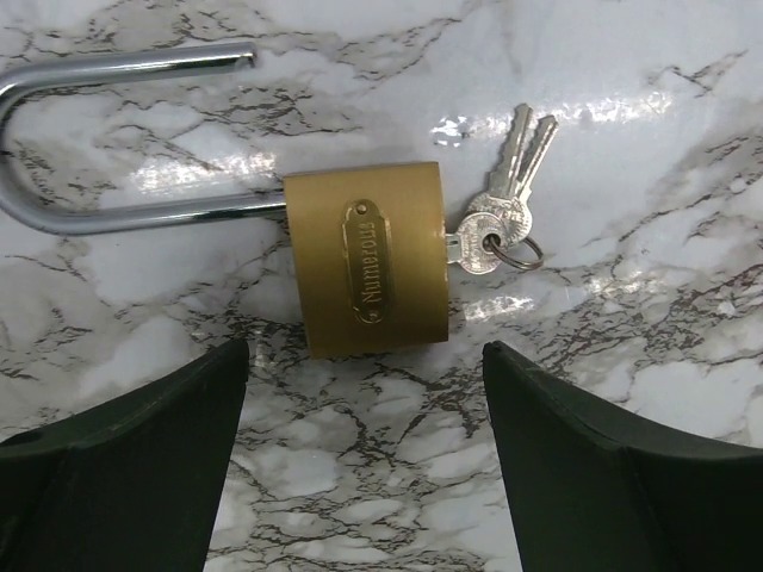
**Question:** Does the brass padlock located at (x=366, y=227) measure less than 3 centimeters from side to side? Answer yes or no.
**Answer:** No

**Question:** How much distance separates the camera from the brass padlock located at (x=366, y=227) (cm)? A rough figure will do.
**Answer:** 13

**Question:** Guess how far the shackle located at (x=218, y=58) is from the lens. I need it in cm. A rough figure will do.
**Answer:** 13

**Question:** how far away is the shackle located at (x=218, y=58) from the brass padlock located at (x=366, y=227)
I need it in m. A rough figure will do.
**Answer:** 0.06

